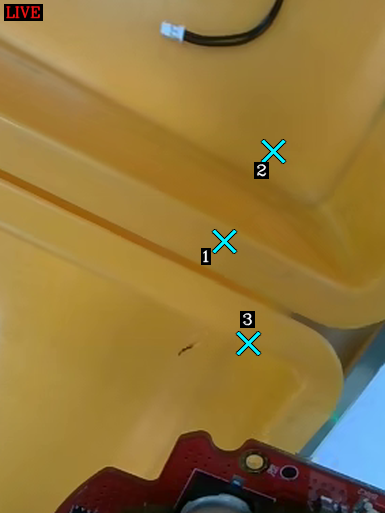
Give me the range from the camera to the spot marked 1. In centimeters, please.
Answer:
16.0 cm.
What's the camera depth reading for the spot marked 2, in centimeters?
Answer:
21.5 cm.
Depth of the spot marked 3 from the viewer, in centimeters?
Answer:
17.5 cm.
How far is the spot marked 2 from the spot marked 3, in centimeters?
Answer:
8.2 cm.
